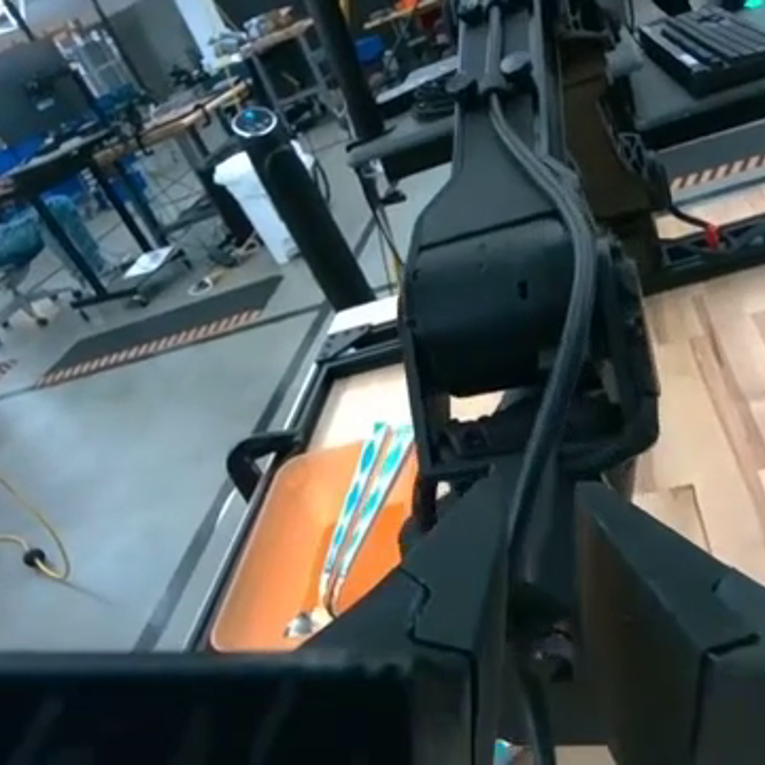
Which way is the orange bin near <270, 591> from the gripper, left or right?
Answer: Left
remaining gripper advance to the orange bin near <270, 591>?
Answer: 12.3 inches
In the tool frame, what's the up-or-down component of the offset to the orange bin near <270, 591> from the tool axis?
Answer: 9.7 inches down
